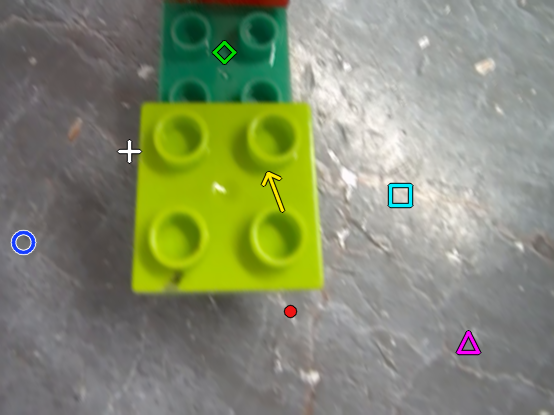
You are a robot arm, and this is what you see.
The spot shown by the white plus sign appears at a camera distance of 109 mm.
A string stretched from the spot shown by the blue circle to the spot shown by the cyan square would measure 100 mm.
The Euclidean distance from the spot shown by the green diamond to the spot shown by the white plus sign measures 38 mm.
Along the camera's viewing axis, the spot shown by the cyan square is 117 mm out.
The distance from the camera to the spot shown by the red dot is 108 mm.
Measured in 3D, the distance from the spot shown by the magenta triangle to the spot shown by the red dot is 45 mm.
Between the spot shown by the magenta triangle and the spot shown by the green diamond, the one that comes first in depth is the spot shown by the green diamond.
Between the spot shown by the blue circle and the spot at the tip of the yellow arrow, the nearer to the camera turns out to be the spot at the tip of the yellow arrow.
